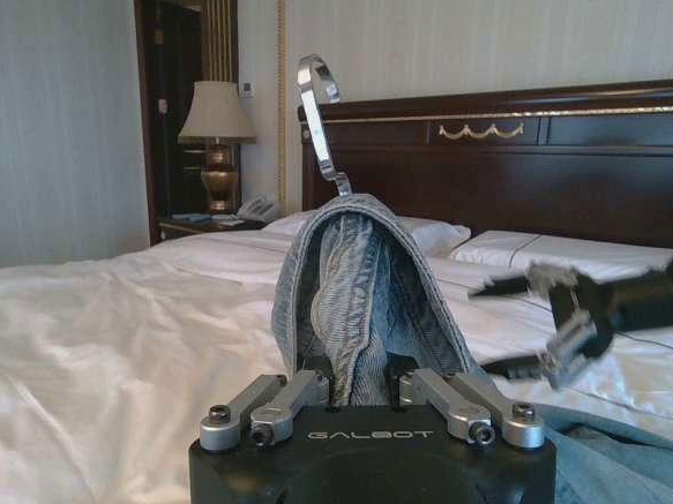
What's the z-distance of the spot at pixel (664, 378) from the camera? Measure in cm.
69.4 cm

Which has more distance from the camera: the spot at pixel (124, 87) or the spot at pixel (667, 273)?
The spot at pixel (124, 87)

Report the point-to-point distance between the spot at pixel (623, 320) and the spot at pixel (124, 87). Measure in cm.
370.8 cm

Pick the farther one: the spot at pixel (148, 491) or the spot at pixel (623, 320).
The spot at pixel (148, 491)

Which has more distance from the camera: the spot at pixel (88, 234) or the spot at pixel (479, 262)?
The spot at pixel (88, 234)

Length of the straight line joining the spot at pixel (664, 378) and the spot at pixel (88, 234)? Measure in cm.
350.0 cm

